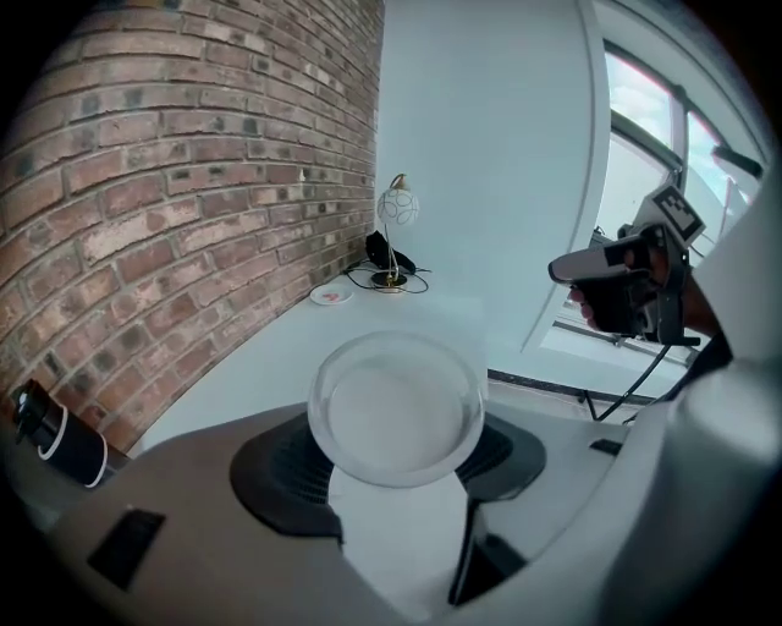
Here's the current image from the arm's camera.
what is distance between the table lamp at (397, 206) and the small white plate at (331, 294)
about 36.7 centimeters

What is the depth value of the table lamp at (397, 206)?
about 48.9 centimeters

